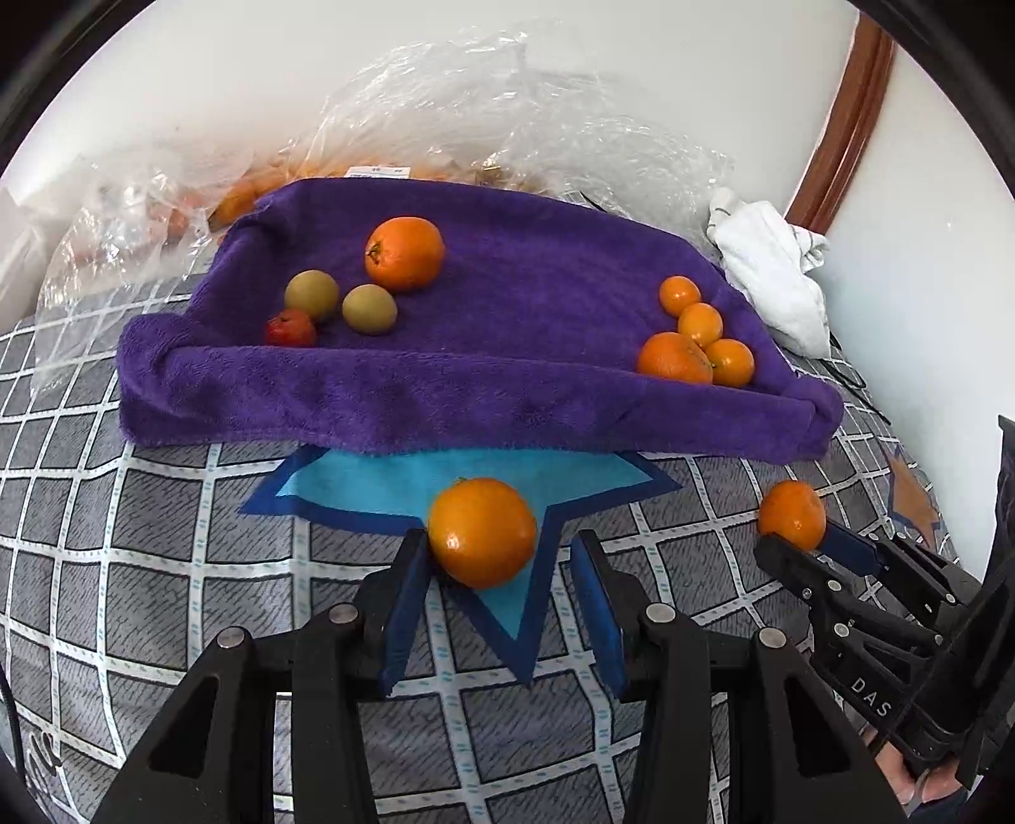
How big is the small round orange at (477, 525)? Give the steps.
True span: about 3.2 cm
Edges: (450, 486), (513, 577)
Span in the image = sqrt((513 - 450)^2 + (577 - 486)^2) = 111 px
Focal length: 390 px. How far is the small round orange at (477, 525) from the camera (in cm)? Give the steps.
Distance = focal length * true span / span in the image = 390 * 3.2 / 111 = 11.2 cm
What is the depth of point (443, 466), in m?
0.14
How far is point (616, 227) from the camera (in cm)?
27.9
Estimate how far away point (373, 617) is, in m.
0.07
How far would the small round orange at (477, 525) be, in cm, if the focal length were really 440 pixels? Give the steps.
Distance = focal length * true span / span in the image = 440 * 3.2 / 111 = 12.7 cm
